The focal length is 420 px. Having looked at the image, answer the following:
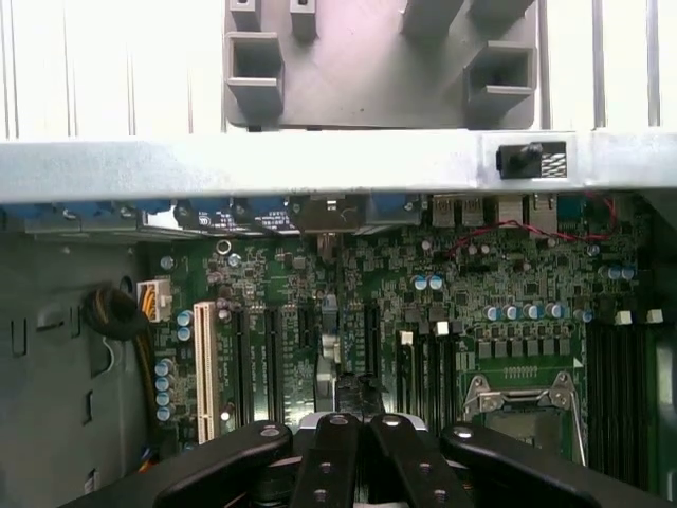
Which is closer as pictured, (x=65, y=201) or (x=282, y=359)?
(x=65, y=201)

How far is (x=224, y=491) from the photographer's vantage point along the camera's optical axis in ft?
0.288

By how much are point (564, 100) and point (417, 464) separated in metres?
0.290

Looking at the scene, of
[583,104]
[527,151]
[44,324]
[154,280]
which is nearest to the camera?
[527,151]

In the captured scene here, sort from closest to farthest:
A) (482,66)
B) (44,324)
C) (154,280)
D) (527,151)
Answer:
(527,151) < (44,324) < (154,280) < (482,66)

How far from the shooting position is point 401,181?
11.1cm

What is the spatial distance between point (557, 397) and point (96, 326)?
267 mm

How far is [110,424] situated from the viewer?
21.7 cm

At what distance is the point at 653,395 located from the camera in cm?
26.8

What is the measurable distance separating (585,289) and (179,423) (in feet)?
0.889

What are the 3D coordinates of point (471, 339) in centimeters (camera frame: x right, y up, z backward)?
(8.5, -5.1, -26.4)

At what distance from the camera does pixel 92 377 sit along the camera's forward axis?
7.98 inches

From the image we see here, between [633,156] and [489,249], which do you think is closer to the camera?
[633,156]

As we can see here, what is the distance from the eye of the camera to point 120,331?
0.199 m

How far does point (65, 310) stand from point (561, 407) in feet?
0.935

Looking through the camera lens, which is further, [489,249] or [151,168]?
[489,249]

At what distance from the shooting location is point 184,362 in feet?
0.835

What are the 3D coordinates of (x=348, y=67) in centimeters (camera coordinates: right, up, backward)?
(0.7, 12.7, -27.5)

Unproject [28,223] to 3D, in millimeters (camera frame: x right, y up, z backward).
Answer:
(-111, 13, -147)

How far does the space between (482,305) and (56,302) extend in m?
0.230

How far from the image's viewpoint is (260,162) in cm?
10.9

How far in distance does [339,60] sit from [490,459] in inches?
10.08

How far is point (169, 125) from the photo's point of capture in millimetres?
273
